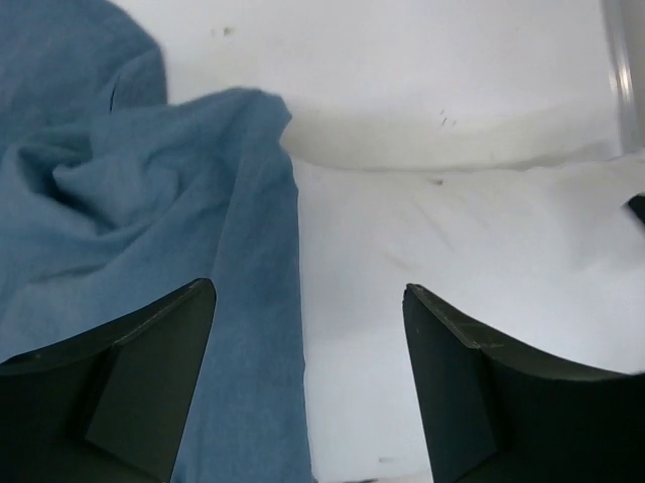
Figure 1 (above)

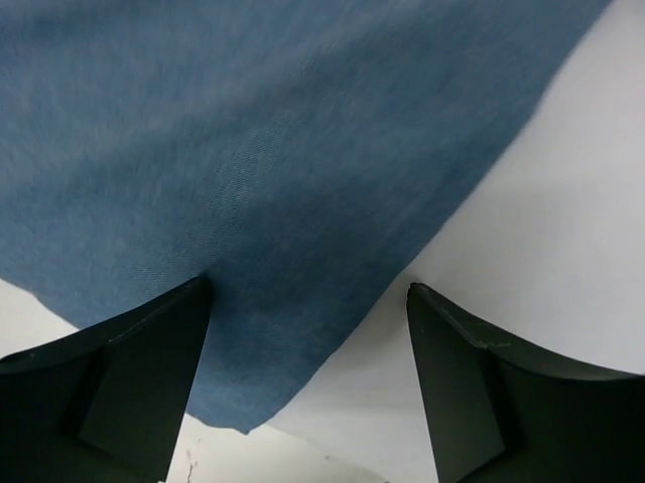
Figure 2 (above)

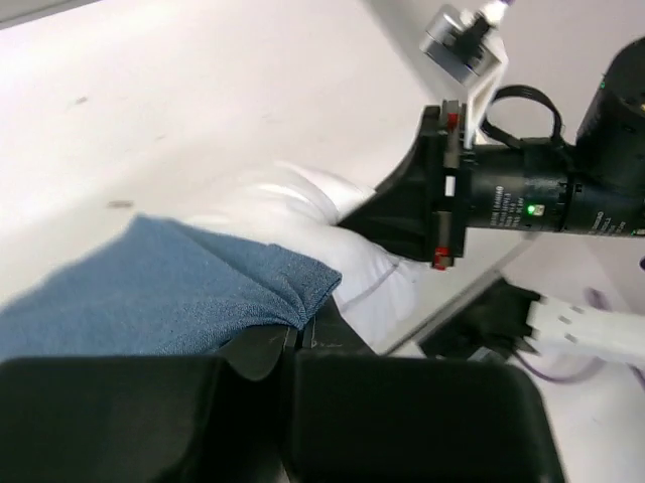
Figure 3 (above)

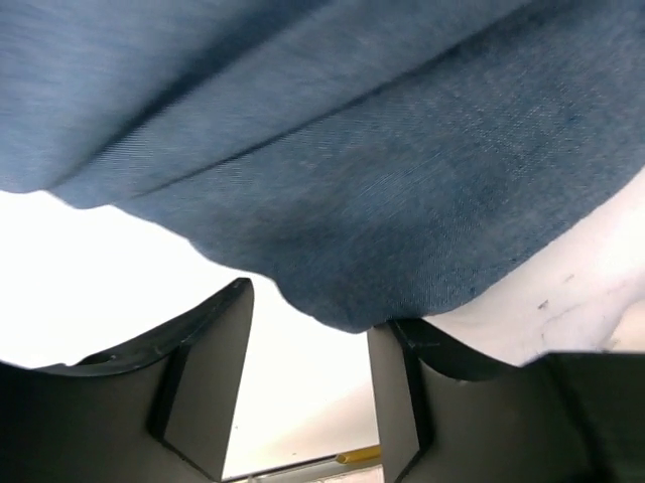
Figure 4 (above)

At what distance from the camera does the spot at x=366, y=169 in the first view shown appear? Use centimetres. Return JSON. {"value_cm": 46.6}
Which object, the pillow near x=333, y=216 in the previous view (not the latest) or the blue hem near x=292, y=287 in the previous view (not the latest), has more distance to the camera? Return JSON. {"value": "pillow"}
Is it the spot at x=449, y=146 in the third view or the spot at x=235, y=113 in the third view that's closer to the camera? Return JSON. {"value": "spot at x=449, y=146 in the third view"}
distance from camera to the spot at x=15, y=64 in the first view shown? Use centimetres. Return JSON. {"value_cm": 34.3}
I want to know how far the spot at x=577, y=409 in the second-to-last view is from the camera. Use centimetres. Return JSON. {"value_cm": 64.9}
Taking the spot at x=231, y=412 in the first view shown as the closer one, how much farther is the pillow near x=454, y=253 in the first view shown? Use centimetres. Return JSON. {"value_cm": 7.3}
